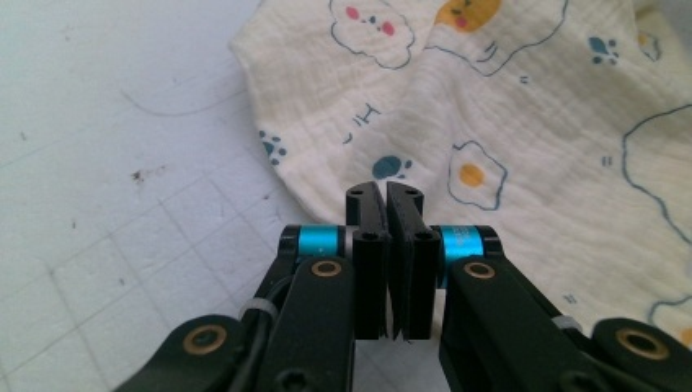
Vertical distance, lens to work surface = 117 mm.
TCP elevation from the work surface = 19 mm.
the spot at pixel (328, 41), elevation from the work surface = 16 mm.
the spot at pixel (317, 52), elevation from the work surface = 15 mm.
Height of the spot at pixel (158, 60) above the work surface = 0 mm.
